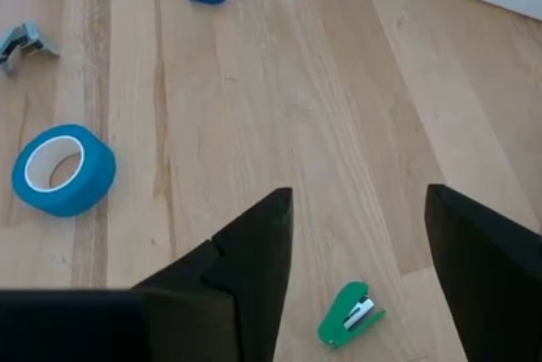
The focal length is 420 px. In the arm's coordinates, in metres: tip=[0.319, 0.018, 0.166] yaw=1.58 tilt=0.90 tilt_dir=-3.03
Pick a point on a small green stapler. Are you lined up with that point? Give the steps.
Small green stapler: at (347, 313)
Where the gripper would land if lowered straight down: (370, 299)
Offset right in the picture ≈ -0.013 m
Offset up in the picture ≈ -0.008 m
Picture right, in the arm's axes = (cos(yaw), sin(yaw)) = (cos(1.58), sin(1.58)) = (-0.009, 1.000)
Picture up, in the arm's axes = (-sin(yaw), cos(yaw)) = (-1.000, -0.009)
Move = offset right * picture right + offset up * picture up = -0.013 * (-0.009, 1.000) + (-0.008) * (-1.000, -0.009) = (0.008, -0.013) m
New position = tip + move = (0.319, 0.018) + (0.008, -0.013) = (0.327, 0.005) m
Length of the move = sqrt(0.008^2 + (-0.013)^2) = 0.015 m
Lined up (within 0.02 m)? 0.015 < 0.02, so yes
